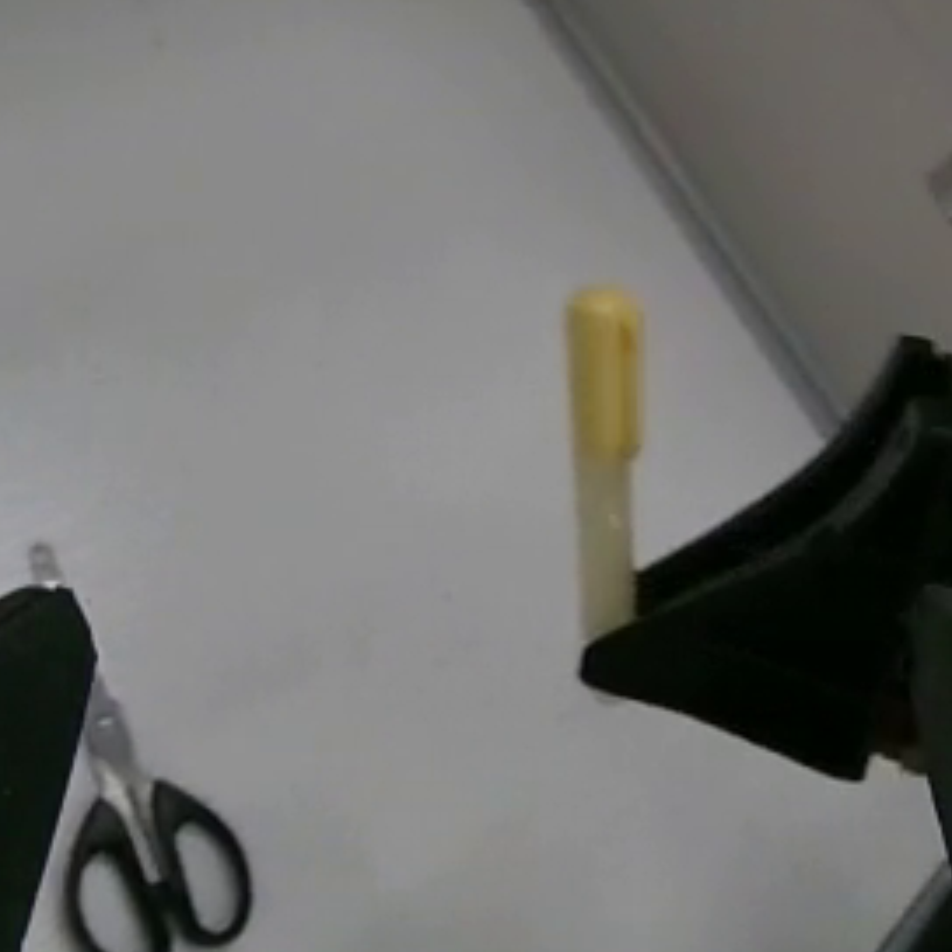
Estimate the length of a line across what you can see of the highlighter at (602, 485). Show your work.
Real span ≈ 9.4 cm
Endpoints: (602, 288), (602, 631)
Span in pixels = 631 - 288 = 343 px
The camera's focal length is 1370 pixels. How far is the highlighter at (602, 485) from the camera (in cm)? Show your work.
Depth = focal length * real span / span in pixels = 1370 * 9.4 / 343 = 37.5 cm
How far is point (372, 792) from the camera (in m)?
0.535
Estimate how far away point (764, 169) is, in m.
0.857
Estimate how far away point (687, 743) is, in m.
0.643
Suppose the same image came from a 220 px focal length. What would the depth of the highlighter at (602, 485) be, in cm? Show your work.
Depth = focal length * real span / span in pixels = 220 * 9.4 / 343 = 6.0 cm
